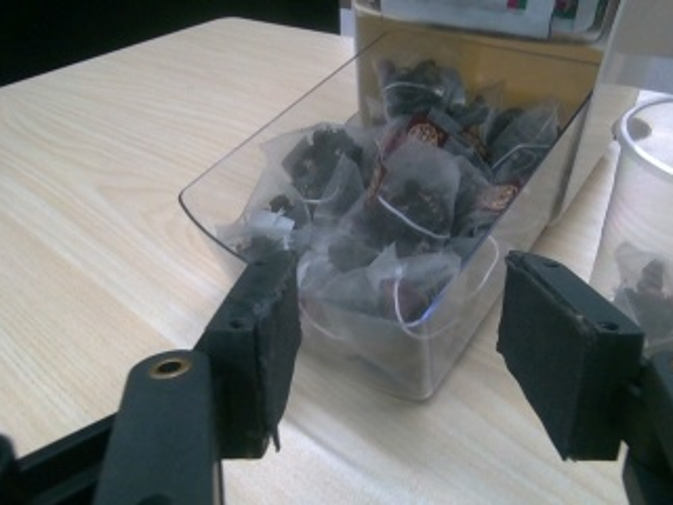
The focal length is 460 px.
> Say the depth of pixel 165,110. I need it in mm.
413
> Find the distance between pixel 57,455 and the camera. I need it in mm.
62
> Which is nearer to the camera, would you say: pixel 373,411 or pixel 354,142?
pixel 373,411
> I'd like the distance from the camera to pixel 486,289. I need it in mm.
180
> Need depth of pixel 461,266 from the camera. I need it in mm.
147
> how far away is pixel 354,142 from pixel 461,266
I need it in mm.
99
